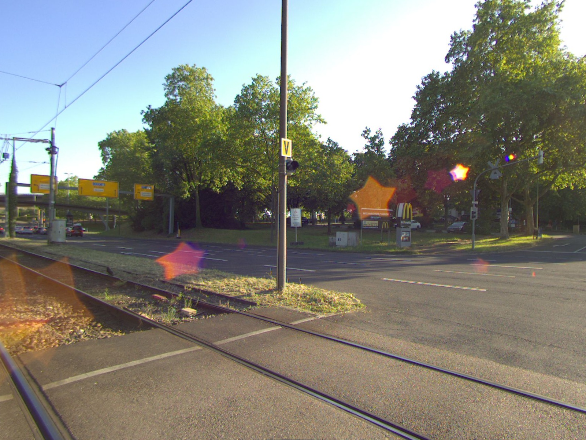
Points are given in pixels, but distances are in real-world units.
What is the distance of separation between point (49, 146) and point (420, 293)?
2745 centimetres

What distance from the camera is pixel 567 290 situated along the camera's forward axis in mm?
9329

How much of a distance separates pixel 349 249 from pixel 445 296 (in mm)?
18041

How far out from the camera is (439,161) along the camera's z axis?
31.9 meters

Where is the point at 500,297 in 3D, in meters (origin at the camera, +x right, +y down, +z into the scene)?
(4.77, 1.71, 8.26)

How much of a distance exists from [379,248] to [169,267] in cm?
1711

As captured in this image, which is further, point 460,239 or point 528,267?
point 460,239

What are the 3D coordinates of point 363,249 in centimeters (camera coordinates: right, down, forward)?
(507, 205, 2589)

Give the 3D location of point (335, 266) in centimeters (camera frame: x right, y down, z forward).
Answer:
(175, 183, 1470)

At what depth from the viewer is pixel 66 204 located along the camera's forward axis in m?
79.0

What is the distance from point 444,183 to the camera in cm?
3781

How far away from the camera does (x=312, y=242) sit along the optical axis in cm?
3129

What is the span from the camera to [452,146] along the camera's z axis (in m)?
35.0

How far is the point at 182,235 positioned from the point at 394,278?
127 feet

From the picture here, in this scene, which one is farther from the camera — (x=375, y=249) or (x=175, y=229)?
(x=175, y=229)

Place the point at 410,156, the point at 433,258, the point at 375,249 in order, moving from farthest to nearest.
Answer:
the point at 410,156 > the point at 375,249 > the point at 433,258

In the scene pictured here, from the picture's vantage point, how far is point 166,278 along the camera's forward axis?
34.4ft

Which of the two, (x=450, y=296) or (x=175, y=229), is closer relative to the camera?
(x=450, y=296)

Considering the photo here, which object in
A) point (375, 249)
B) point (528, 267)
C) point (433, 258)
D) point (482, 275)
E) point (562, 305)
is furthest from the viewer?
point (375, 249)

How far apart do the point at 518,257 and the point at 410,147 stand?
16.4 m

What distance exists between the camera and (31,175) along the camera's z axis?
40.3 m

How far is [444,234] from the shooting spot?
128 ft

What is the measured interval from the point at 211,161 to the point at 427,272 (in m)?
28.1
